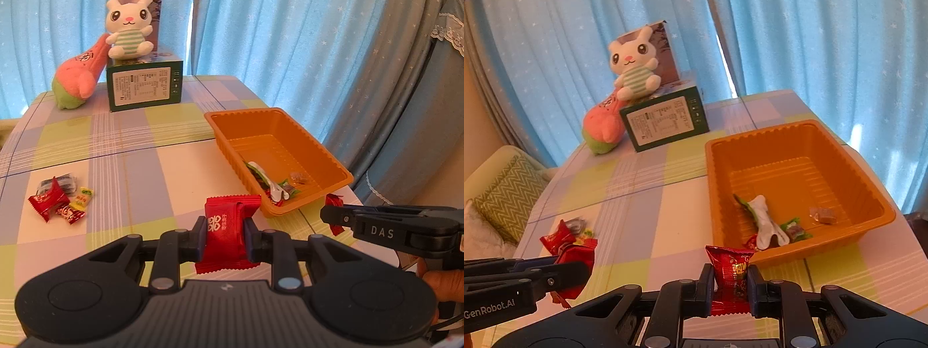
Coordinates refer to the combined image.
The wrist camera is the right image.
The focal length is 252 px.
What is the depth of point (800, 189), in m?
0.401
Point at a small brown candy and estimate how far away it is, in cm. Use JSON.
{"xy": [824, 215], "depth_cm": 33.6}
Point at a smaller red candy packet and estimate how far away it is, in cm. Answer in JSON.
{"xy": [732, 273], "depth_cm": 13.7}
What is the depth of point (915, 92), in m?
0.613
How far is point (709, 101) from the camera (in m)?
0.791
